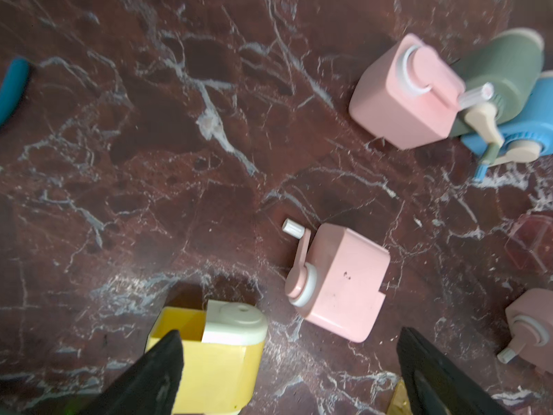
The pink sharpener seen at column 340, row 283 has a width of 8 centimetres.
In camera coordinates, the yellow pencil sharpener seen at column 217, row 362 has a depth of 17 centimetres.
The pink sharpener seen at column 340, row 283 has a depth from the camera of 18 centimetres.
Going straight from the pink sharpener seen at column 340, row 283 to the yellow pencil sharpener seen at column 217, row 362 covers 10 centimetres.
